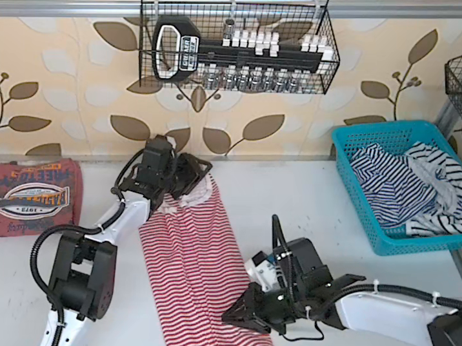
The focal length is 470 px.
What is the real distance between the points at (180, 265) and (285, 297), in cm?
27.8
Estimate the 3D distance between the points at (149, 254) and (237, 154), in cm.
39.5
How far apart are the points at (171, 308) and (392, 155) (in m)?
0.67
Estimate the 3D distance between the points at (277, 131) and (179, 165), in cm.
31.1
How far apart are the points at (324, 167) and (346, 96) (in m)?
0.19
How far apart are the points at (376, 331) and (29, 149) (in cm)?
95.8
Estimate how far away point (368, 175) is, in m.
1.15
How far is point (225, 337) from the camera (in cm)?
92.0
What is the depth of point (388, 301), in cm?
59.4
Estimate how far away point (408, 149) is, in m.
1.18
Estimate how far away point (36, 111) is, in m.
1.15
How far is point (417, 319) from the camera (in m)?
0.54
